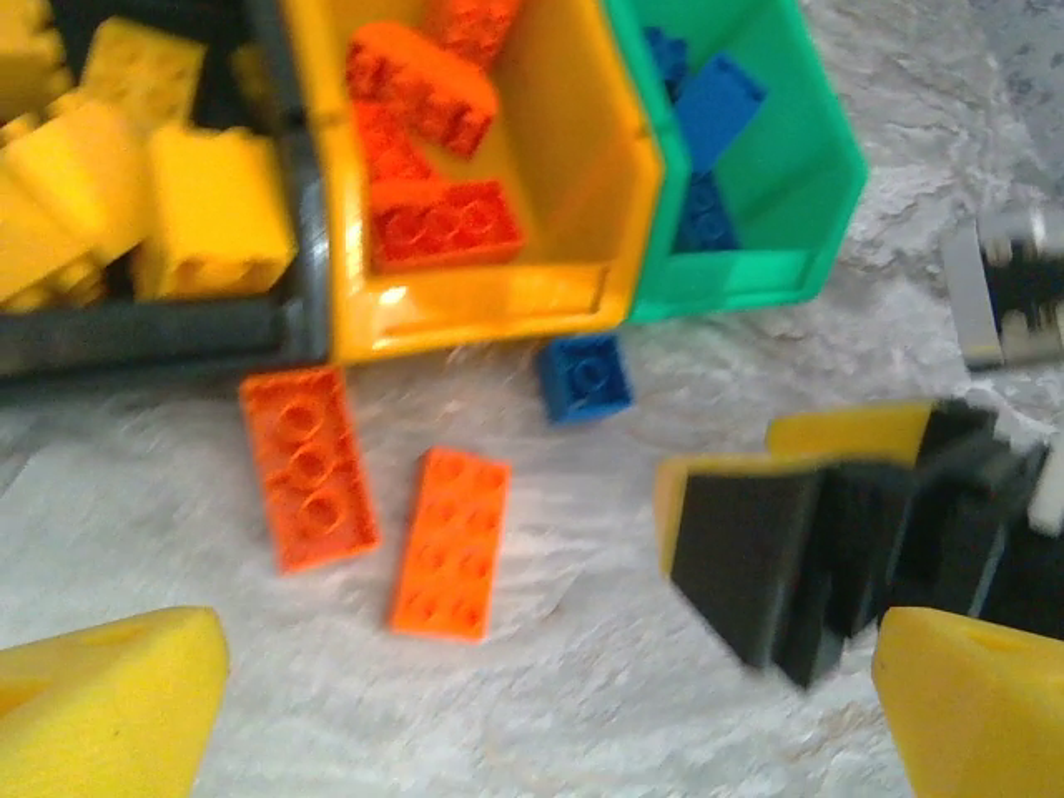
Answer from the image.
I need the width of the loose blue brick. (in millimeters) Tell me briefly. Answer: About 37 mm, judging by the image.
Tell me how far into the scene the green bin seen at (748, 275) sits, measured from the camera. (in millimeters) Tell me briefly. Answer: About 297 mm.
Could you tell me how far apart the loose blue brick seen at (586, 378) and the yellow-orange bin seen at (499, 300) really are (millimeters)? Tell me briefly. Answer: 56 mm
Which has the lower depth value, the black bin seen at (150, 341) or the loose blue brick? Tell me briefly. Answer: The closer one is the black bin.
